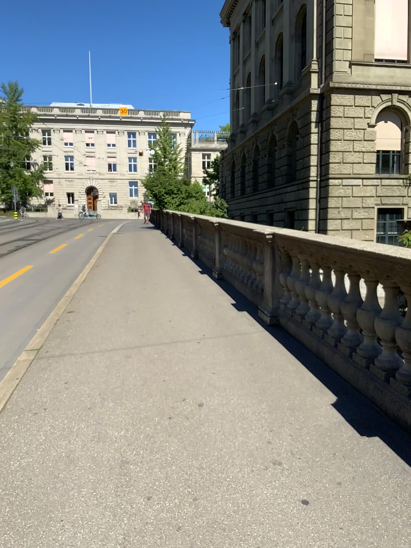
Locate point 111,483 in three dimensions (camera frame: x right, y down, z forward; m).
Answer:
(-0.49, 1.08, 2.35)

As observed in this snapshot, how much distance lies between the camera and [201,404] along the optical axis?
321 centimetres

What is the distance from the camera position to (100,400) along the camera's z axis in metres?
3.36

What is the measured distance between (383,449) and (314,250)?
1820 mm

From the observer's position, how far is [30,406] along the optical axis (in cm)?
327

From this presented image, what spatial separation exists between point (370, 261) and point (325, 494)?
4.88 feet

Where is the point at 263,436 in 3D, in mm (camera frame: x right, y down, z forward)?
(339, 979, 2744)

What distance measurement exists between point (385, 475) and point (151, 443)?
1.29 m

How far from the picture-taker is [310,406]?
122 inches

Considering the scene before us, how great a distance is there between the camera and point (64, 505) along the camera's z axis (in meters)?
2.20

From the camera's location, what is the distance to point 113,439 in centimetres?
280

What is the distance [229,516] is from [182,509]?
0.73ft

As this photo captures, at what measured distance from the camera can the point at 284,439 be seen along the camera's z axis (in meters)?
2.71

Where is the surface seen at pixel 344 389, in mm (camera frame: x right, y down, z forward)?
(1007, 854, 3355)

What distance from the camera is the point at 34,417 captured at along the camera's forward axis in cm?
311

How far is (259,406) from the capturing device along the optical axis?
3141 mm
